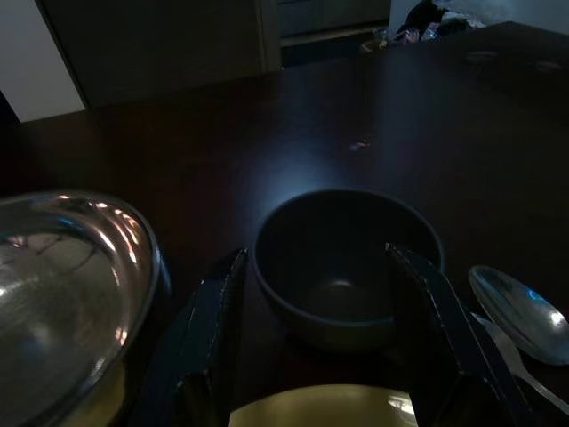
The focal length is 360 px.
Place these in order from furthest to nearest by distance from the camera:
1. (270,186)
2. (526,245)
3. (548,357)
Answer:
(270,186), (526,245), (548,357)

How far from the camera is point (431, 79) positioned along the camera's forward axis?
0.526m

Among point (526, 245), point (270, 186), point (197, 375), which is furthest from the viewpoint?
point (270, 186)

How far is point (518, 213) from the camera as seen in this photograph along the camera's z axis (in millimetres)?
288

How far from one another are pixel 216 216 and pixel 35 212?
5.16 inches

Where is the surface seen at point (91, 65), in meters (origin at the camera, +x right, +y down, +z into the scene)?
(-0.492, -0.361, 0.901)

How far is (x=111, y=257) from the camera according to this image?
8.74 inches

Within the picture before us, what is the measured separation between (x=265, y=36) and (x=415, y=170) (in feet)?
2.592

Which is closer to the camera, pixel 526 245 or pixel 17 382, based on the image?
pixel 17 382

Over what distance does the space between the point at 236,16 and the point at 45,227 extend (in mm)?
873

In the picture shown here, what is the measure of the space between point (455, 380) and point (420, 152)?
1.108ft

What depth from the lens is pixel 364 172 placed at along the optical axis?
355mm

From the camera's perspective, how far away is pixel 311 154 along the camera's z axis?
0.389 meters

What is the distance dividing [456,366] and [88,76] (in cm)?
106.4

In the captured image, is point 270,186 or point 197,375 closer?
point 197,375

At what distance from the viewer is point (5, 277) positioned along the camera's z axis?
0.225 meters

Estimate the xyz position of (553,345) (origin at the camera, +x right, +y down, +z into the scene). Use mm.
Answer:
(143, 73, 192)

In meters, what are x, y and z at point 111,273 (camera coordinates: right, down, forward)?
(-0.108, 0.039, 0.220)

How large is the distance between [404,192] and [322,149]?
0.109 meters

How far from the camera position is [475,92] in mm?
482

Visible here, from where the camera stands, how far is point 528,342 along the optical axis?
7.73 inches

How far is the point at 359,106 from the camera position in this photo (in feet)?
1.550

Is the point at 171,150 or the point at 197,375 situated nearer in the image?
the point at 197,375
